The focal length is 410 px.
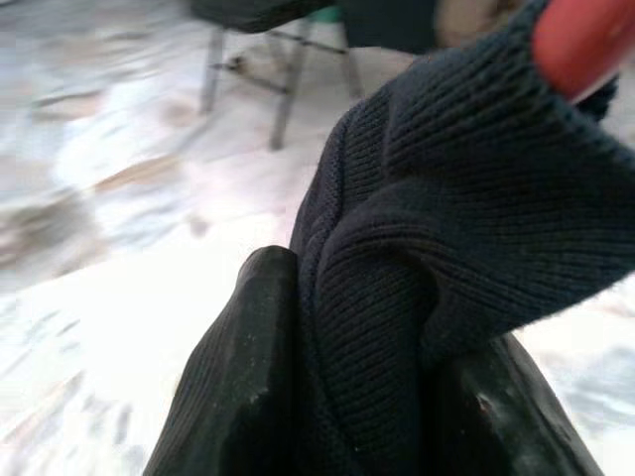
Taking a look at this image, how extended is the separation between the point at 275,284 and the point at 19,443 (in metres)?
0.910

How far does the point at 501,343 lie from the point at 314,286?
0.100 feet

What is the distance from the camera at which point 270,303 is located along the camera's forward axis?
6.4cm

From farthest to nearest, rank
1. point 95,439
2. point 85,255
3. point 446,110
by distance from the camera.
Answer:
point 85,255, point 95,439, point 446,110

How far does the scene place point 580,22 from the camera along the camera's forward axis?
0.050 m

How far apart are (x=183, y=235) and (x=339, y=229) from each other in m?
0.989

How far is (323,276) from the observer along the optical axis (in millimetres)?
65

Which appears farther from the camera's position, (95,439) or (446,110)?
(95,439)

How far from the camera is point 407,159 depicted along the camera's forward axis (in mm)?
59

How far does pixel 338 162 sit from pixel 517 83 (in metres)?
0.032

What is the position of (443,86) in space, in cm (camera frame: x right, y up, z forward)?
(1.7, 2.2, 5.6)

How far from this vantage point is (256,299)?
6.5 cm

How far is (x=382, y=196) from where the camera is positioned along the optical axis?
62 millimetres

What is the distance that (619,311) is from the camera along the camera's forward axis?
31.58 inches

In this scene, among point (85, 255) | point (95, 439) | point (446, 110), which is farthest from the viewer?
point (85, 255)

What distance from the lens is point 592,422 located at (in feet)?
2.223

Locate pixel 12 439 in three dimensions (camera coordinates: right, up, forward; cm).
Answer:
(-55.7, -35.7, 72.4)

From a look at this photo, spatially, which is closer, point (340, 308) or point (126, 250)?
point (340, 308)

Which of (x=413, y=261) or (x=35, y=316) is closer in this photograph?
(x=413, y=261)

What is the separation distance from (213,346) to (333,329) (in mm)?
18

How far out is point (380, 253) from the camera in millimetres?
59

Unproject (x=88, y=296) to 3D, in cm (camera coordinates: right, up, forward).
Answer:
(-52.4, -12.3, 89.9)

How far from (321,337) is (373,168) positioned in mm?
29
